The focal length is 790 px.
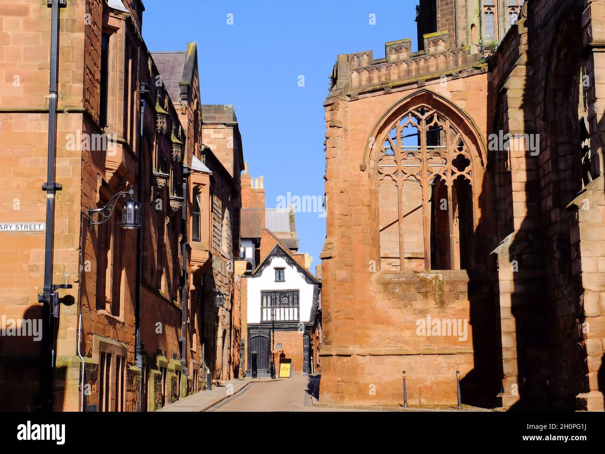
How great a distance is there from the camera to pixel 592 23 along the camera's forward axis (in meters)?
15.2

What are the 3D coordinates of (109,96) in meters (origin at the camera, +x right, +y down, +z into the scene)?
(-4.17, -2.82, 17.04)

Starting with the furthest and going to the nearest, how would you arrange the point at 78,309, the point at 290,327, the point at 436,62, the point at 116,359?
the point at 290,327 → the point at 436,62 → the point at 116,359 → the point at 78,309

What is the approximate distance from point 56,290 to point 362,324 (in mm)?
10625

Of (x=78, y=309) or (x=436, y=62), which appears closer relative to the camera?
(x=78, y=309)

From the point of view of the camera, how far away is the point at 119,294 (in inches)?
726

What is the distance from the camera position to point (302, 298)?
62250mm

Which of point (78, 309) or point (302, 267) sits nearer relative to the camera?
point (78, 309)

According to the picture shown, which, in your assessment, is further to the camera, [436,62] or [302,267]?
[302,267]

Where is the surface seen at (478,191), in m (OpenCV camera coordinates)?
(5.13, -1.04, 23.00)

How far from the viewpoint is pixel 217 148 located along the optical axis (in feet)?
136

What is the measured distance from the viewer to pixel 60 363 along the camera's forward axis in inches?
525

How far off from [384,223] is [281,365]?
104ft

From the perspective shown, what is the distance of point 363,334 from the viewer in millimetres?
22236

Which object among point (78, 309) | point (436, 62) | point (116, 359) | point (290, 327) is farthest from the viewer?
point (290, 327)

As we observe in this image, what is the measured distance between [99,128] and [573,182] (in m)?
10.7

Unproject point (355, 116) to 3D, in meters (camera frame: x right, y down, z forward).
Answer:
(1.60, -3.31, 23.70)

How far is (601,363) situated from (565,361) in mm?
2632

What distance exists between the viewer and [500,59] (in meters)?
22.5

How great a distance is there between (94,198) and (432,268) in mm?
16189

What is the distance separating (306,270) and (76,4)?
48612mm

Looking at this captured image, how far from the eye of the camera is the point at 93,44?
50.3ft

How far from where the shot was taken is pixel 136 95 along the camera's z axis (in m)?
19.4
